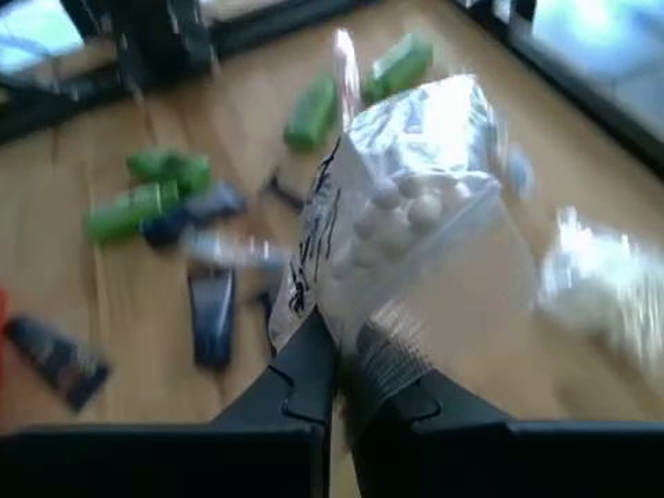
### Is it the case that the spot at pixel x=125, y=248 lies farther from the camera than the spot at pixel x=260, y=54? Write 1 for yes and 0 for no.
0

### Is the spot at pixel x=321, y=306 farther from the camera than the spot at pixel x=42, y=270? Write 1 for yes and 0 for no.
0

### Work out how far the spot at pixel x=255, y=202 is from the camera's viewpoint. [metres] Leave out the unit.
0.442

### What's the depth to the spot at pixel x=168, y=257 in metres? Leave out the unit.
0.416

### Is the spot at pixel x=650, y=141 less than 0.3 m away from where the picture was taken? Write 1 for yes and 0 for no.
0

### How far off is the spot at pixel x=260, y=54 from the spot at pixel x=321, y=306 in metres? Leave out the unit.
0.562

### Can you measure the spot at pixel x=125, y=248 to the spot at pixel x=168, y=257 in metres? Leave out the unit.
0.051

